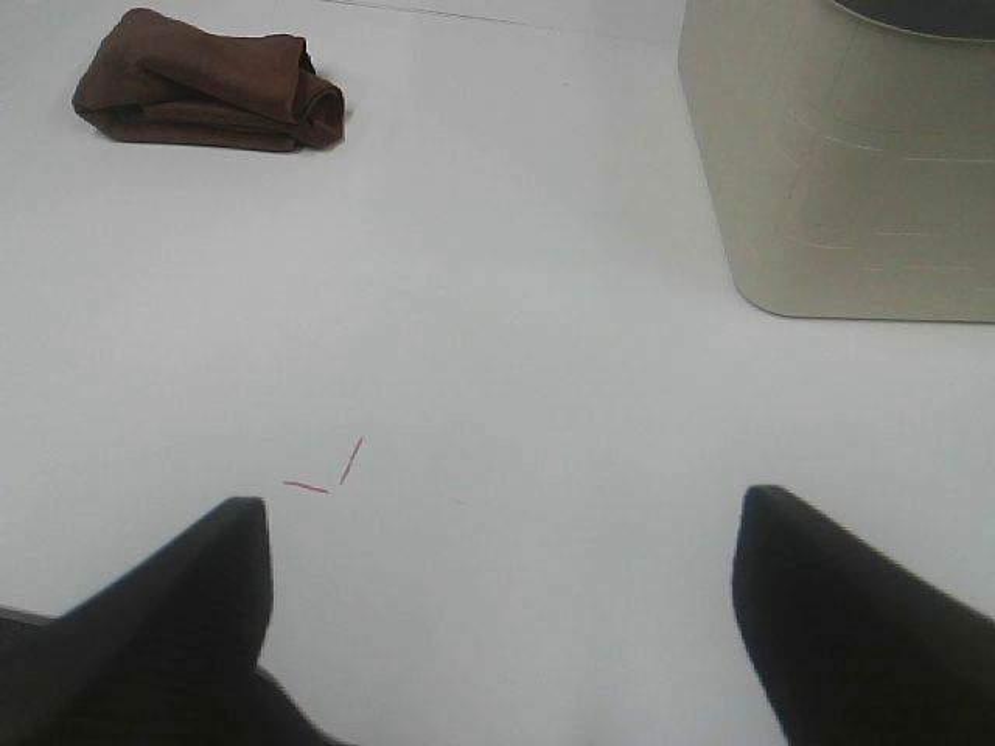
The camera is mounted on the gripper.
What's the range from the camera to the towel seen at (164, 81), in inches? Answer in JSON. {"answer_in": 21.3}
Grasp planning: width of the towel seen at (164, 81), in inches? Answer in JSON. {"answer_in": 2.9}
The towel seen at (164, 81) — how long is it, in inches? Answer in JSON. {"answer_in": 6.8}
